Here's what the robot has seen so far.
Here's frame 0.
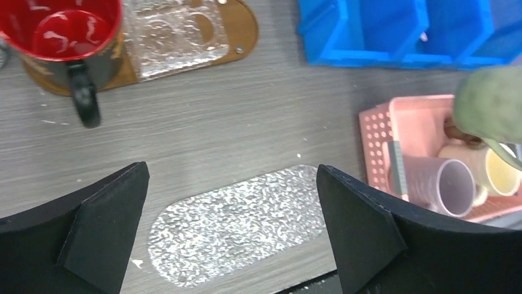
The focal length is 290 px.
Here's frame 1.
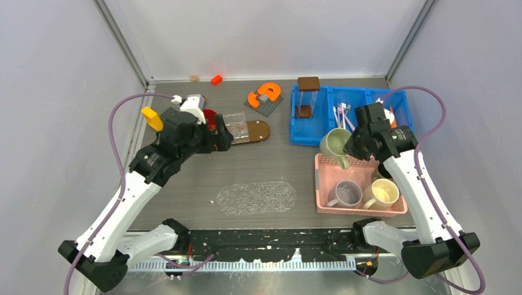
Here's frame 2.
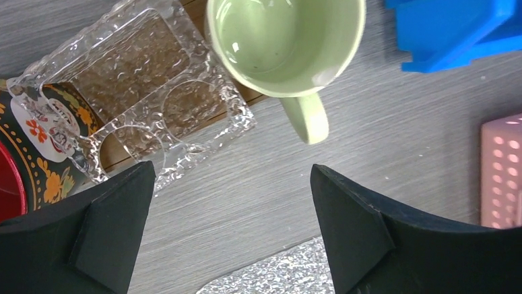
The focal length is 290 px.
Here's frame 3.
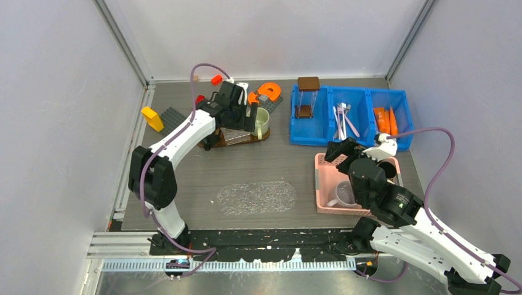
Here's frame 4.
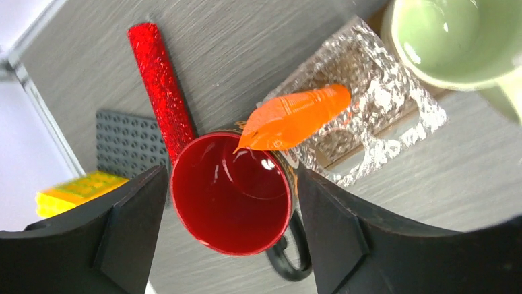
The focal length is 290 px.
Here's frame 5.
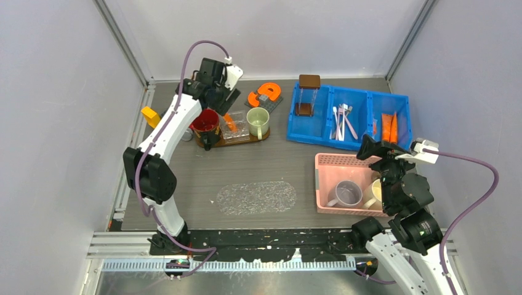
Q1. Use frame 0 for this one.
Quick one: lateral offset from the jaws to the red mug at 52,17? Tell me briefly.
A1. 202 millimetres left, roughly.

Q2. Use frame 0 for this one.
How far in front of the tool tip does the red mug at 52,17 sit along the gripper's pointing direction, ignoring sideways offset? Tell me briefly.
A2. Approximately 226 millimetres.

